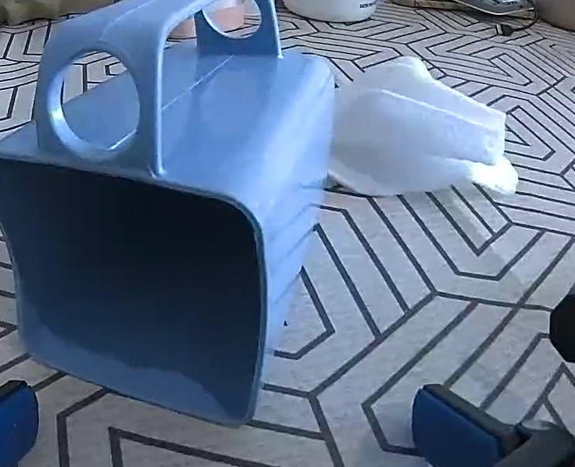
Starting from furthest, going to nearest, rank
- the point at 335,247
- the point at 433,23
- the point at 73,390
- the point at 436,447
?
the point at 433,23 → the point at 335,247 → the point at 73,390 → the point at 436,447

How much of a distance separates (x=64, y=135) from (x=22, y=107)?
209mm

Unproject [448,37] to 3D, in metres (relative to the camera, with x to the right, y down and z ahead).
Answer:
(0.130, -0.156, 0.436)

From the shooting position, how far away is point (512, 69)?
39.2 centimetres

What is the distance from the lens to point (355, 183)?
0.798 feet

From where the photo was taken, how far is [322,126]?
17.7cm

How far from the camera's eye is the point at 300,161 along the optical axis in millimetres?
148

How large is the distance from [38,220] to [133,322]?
4.3cm

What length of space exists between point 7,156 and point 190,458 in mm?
88

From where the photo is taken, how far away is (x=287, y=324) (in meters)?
0.18

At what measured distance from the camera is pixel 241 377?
6.03 inches

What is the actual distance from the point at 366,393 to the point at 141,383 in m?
0.06

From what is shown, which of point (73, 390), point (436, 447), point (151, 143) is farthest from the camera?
point (73, 390)

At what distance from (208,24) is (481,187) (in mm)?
147

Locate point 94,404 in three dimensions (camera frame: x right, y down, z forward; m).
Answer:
(-0.053, 0.048, 0.151)

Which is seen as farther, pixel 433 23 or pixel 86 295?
pixel 433 23

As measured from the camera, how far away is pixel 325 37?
1.323 feet

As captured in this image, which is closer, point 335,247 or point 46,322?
point 46,322

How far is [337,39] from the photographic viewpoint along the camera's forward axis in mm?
401

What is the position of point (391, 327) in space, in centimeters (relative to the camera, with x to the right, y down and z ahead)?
(3.4, 3.0, 18.6)

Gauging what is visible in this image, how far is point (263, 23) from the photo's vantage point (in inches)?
6.87

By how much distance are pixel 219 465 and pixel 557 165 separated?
237 millimetres
